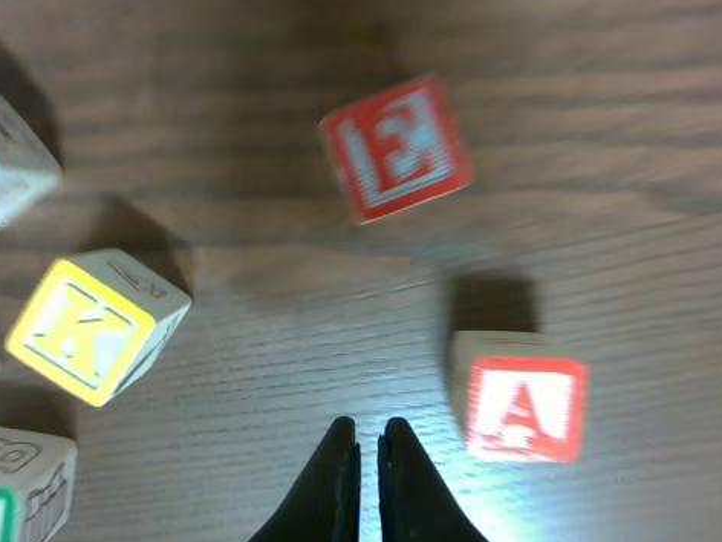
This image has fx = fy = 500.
### Measure the point at (396, 296) to the point at (39, 506), straight line. I need it in mm.
126 mm.

### Estimate depth: the point at (39, 506). I need it in mm.
148 mm.

### Would you say the point at (485, 366) or the point at (375, 509) is farther from the camera?
The point at (375, 509).

### What is the distance between the camera and the point at (202, 403)? I need it in mm.
165 mm.

### Give the depth of the point at (213, 68) relative to the camera. I need it in mm.
153 mm.

### Report the point-to-point distance between the point at (485, 366) and the point at (213, 68). I need it in mm.
120 mm.

